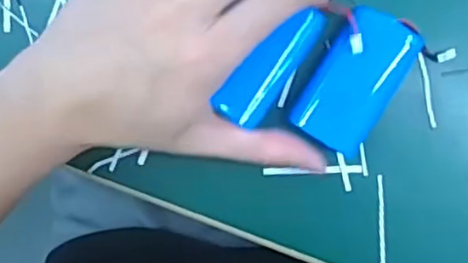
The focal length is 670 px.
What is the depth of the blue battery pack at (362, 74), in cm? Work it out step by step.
Edges: (395, 17), (315, 144)
Physical span: about 7.3 cm
Apparent span = sqrt((395 - 315)^2 + (144 - 17)^2) = 150 px
Distance = focal length * physical span / apparent span = 670 * 7.3 / 150 = 32.6 cm
